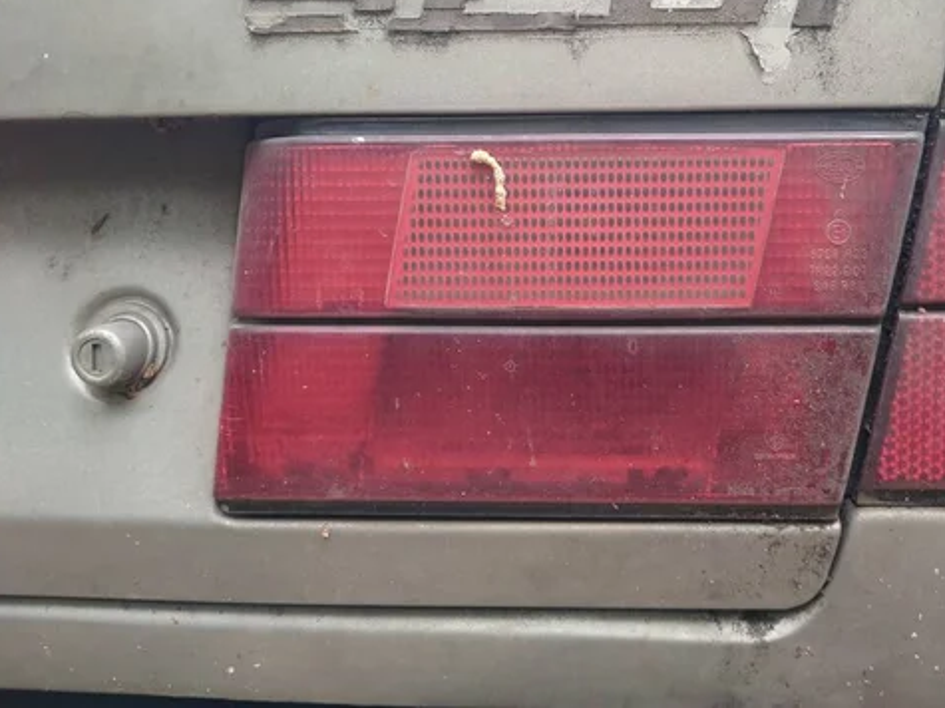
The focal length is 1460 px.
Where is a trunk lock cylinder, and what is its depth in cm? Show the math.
Pixel: (122, 347)
Opposite edges: (80, 378), (164, 315)
Size in pixels = sqrt((164 - 80)^2 + (378 - 315)^2) = 105 px
Real size: about 3.2 cm
Depth = focal length * real size / size in pixels = 1460 * 3.2 / 105 = 44.5 cm
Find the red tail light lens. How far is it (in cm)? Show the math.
Pixel: (575, 223)
Opposite edges: (241, 229), (904, 217)
Size in pixels = sqrt((904 - 241)^2 + (229 - 217)^2) = 663 px
Real size: about 19.3 cm
Depth = focal length * real size / size in pixels = 1460 * 19.3 / 663 = 42.5 cm
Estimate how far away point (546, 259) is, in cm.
42.6
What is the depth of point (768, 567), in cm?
44.2
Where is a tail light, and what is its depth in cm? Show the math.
Pixel: (562, 267)
Opposite edges: (233, 351), (884, 291)
Size in pixels = sqrt((884 - 233)^2 + (351 - 291)^2) = 654 px
Real size: about 19.2 cm
Depth = focal length * real size / size in pixels = 1460 * 19.2 / 654 = 42.9 cm
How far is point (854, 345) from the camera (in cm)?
42.6
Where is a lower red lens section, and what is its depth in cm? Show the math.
Pixel: (540, 416)
Opposite edges: (223, 422), (856, 416)
Size in pixels = sqrt((856 - 223)^2 + (422 - 416)^2) = 633 px
Real size: about 18.8 cm
Depth = focal length * real size / size in pixels = 1460 * 18.8 / 633 = 43.4 cm
